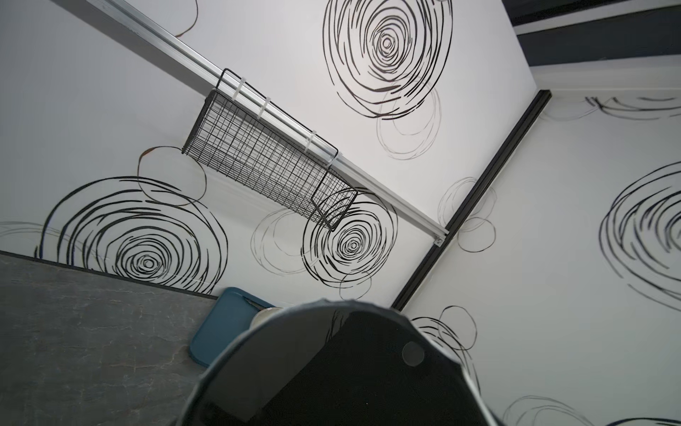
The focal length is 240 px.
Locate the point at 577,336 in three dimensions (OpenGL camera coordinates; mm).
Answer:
(535, -254, -530)

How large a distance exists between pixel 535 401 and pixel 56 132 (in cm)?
107.5

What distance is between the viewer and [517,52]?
2.208 feet

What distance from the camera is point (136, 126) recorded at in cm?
43.3

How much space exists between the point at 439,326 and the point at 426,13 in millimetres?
808

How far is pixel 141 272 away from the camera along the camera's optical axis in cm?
51.7

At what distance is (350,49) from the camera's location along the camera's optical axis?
1.665ft

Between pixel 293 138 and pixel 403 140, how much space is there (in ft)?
1.014

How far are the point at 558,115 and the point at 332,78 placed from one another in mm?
711

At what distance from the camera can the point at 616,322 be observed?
496mm

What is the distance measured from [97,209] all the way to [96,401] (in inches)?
12.38

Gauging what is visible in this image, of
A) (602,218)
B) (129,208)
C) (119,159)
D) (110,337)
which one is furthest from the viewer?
(602,218)

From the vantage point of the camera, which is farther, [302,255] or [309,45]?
[302,255]

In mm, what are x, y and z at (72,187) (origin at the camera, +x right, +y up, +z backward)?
(-481, 47, -429)

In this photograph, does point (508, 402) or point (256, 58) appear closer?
point (256, 58)

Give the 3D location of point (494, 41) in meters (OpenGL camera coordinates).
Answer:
(0.418, 0.434, -0.633)

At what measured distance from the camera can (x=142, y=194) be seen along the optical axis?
47.5cm

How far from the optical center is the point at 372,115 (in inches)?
22.96

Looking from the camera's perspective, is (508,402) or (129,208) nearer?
(129,208)

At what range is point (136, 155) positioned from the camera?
0.449 meters

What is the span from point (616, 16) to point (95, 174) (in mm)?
2704

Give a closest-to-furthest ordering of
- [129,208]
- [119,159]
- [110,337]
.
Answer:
1. [110,337]
2. [119,159]
3. [129,208]

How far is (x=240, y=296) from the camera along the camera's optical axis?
0.610 m
